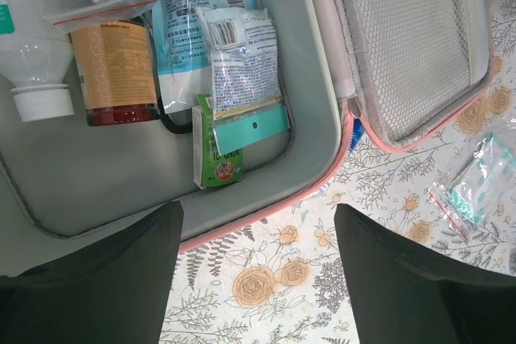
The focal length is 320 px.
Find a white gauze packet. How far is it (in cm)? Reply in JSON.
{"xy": [237, 27], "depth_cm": 21.2}
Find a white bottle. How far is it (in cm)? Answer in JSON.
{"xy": [24, 46], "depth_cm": 17.3}
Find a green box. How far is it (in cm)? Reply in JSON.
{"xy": [217, 168], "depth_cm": 23.3}
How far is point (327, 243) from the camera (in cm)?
31.1
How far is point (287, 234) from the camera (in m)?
0.30
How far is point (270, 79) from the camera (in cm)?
23.5
